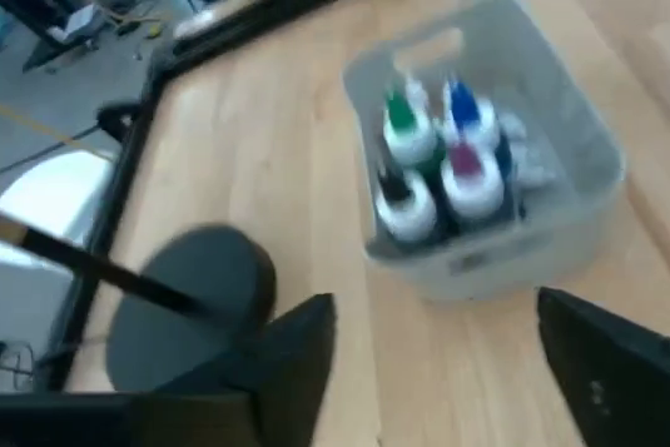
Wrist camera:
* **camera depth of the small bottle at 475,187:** 19.0 cm.
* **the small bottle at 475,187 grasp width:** 2.7 cm.
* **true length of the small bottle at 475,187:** 4.2 cm.
